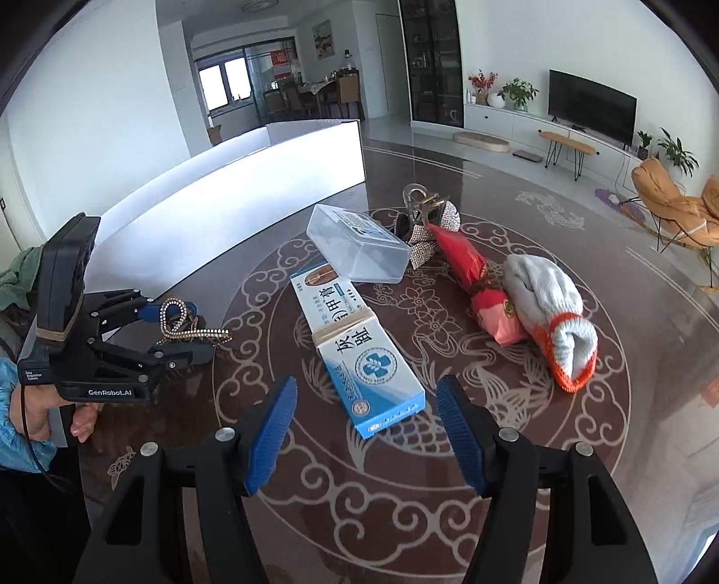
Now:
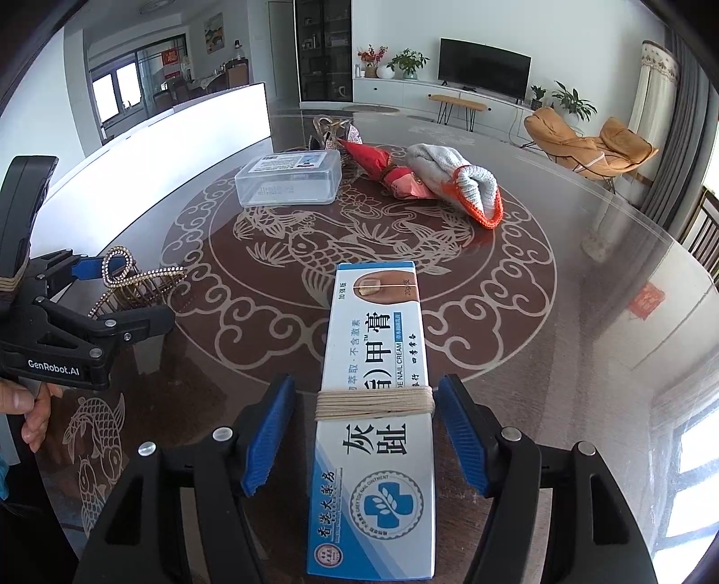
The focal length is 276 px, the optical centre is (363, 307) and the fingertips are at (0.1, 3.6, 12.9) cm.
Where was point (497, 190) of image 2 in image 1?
[596, 348]
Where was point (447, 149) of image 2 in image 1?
[551, 277]
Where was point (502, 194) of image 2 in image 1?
[599, 337]
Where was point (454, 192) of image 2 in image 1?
[546, 346]
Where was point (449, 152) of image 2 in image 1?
[552, 284]
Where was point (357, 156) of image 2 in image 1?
[448, 255]
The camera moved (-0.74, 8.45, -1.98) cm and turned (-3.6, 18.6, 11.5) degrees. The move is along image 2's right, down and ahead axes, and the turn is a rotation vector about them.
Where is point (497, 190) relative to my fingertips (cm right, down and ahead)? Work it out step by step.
Same point in image 1: (596, 348)
Lens distortion: too large to triangulate
Depth ≈ 18.5 cm
Right of the camera ≈ 10.5 cm
Down from the camera ≈ -9.2 cm
From the fingertips = (right, down, depth) - fingertips = (10.5, -9.2, 18.5) - (0.1, 3.6, 12.9) = (10.4, -12.8, 5.6) cm
Would closing now pinch that exact spot? no
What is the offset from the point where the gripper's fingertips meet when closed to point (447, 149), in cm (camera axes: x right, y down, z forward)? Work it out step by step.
Same point in image 1: (551, 277)
Lens distortion: too large to triangulate
Depth ≈ 20.0 cm
Right of the camera ≈ 7.1 cm
Down from the camera ≈ -13.5 cm
From the fingertips = (right, down, depth) - fingertips = (7.1, -13.5, 20.0) - (0.1, 3.6, 12.9) = (7.0, -17.1, 7.1) cm
Would closing now pinch that exact spot? no
